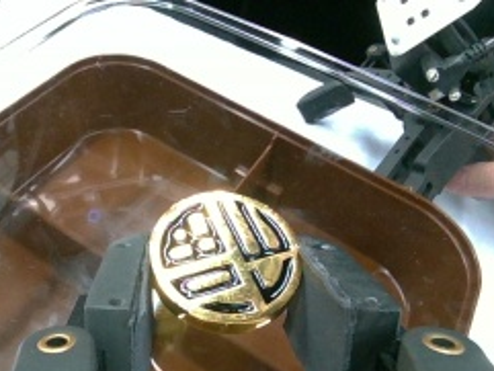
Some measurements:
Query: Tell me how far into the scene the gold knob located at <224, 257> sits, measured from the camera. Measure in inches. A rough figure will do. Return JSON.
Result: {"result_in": 4}
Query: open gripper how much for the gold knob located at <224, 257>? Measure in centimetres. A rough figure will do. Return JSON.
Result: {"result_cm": 3}
